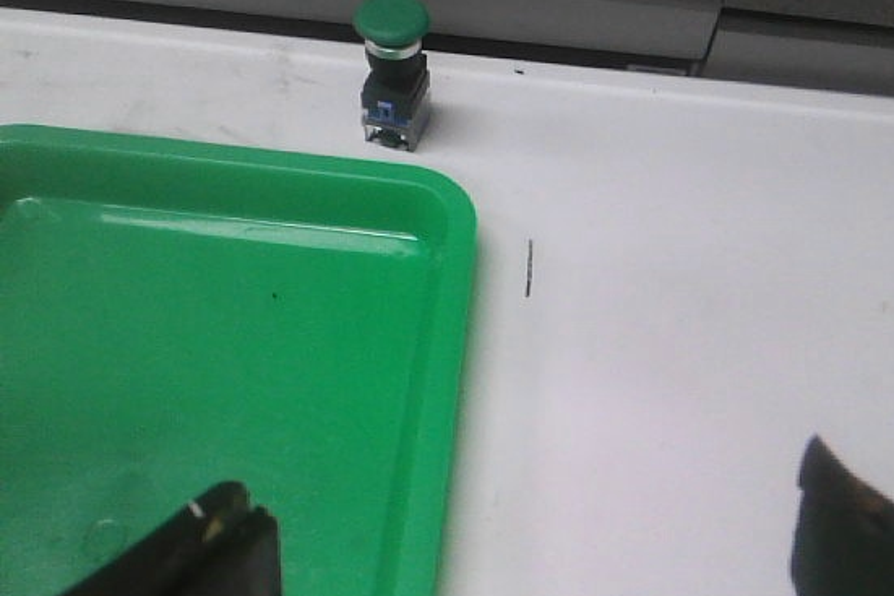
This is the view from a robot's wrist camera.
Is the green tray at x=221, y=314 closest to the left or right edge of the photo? left
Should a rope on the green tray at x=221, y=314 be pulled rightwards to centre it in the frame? yes
